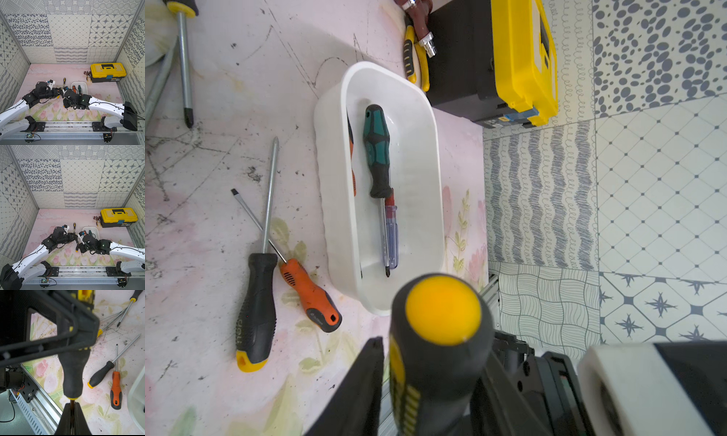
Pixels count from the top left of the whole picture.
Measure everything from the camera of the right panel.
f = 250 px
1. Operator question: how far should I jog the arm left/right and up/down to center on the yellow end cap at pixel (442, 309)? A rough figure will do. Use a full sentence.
The in-plane displacement between the gripper axis and the yellow end cap at pixel (442, 309) amounts to 0 cm right and 4 cm up.
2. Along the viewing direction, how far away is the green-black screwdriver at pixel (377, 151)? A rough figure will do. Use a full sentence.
Seen from the camera, the green-black screwdriver at pixel (377, 151) lies at a depth of 30 cm.
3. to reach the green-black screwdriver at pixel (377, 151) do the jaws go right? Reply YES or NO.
NO
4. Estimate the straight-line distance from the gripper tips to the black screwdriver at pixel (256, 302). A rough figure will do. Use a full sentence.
The black screwdriver at pixel (256, 302) lies roughly 17 cm from the fingertips.
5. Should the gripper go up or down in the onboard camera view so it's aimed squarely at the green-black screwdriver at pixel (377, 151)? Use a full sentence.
In the camera picture, the jaws need to travel toward the green-black screwdriver at pixel (377, 151) by going up.
